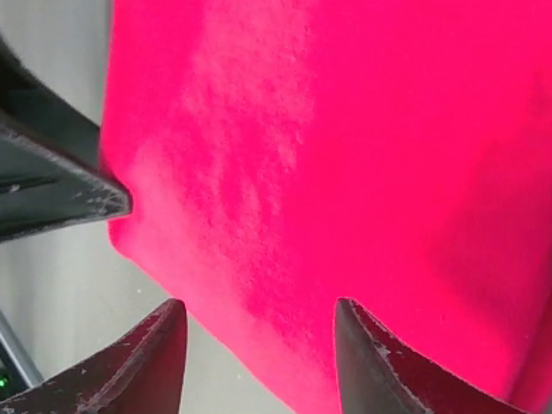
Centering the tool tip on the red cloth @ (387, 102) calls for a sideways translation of 4 cm to the right.
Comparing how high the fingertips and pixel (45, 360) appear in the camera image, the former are higher.
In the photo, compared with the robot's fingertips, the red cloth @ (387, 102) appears higher.
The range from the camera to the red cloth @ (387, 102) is 17 cm.
